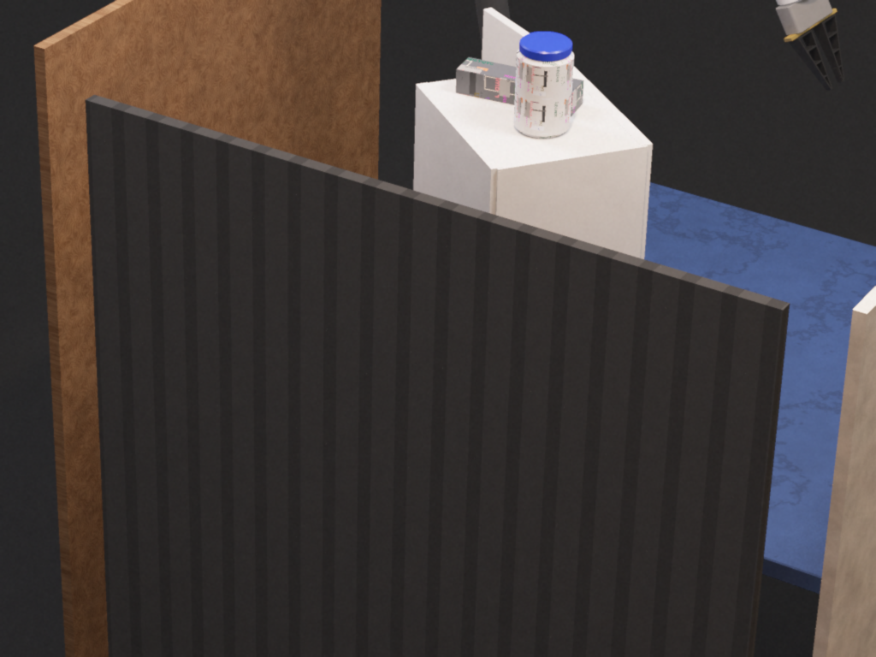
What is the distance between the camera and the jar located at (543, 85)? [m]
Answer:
3.88 m
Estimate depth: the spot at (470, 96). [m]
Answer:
4.05 m
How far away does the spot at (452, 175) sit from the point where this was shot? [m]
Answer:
4.00 m
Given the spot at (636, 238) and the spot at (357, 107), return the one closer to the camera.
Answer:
The spot at (636, 238)
